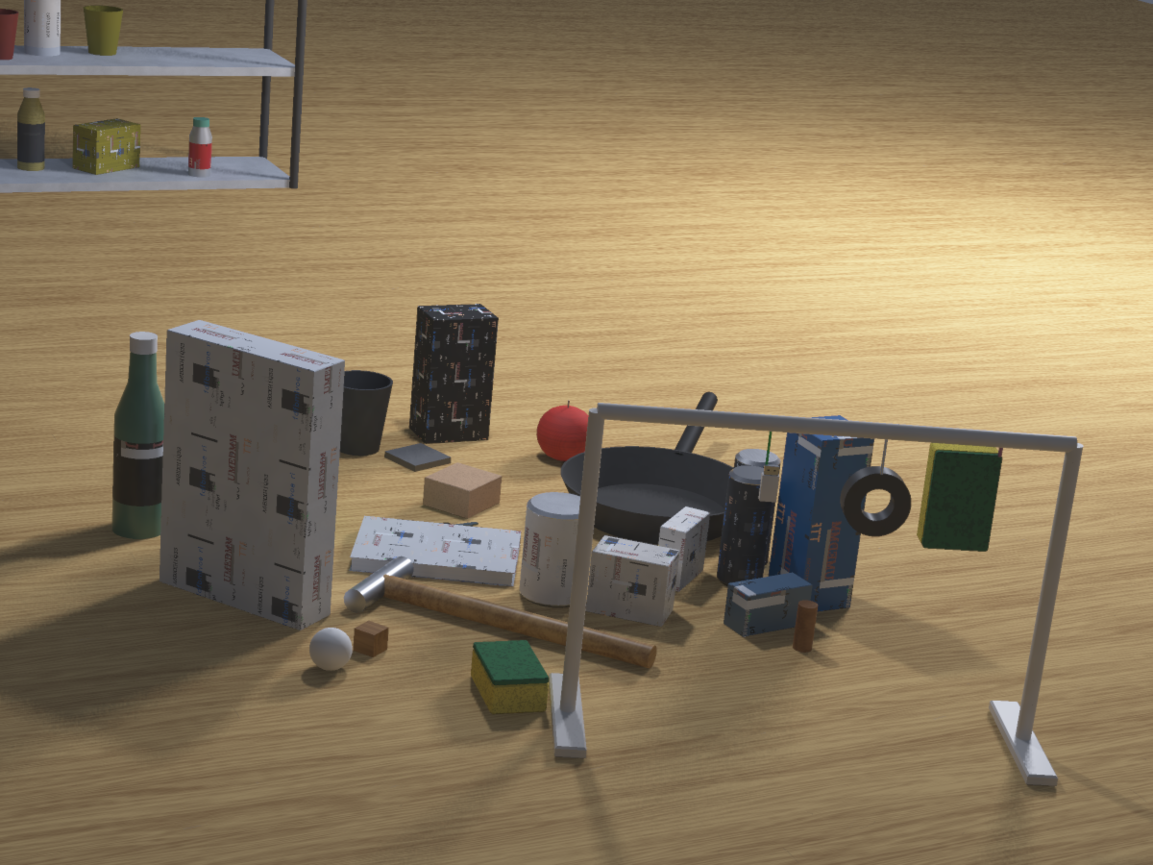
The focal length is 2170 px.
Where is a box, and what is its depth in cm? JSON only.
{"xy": [632, 580], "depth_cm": 234.0}
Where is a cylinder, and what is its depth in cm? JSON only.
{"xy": [805, 626], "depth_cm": 230.9}
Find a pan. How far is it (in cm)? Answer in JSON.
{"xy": [654, 484], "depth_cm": 274.7}
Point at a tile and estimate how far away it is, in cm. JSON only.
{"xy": [417, 457], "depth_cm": 275.1}
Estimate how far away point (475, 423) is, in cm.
284.3
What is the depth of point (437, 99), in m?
5.034
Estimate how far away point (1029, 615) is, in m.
2.470
